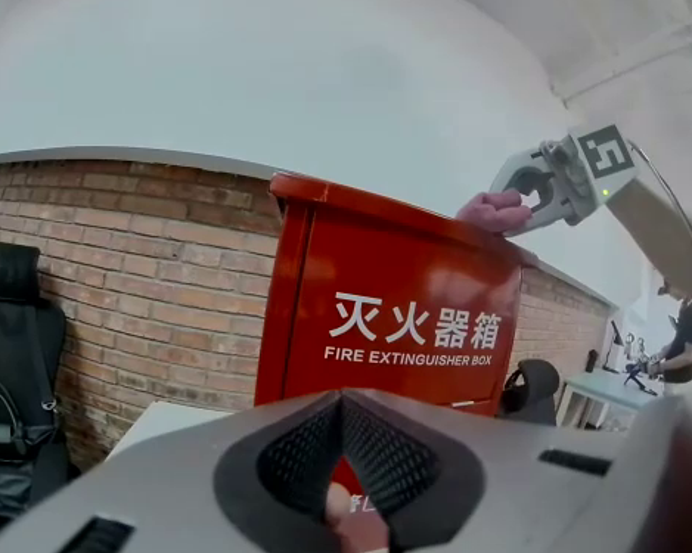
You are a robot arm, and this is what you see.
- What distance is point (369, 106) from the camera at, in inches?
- Its depth is about 21.9in.
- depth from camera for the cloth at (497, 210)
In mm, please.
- Its depth is about 222mm.
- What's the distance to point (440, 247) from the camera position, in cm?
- Somewhere near 22.9cm.
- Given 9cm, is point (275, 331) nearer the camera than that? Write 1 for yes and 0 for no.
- 0
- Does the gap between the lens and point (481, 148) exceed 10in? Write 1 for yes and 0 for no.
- 1
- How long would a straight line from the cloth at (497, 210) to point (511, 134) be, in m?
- Looks like 0.988m.
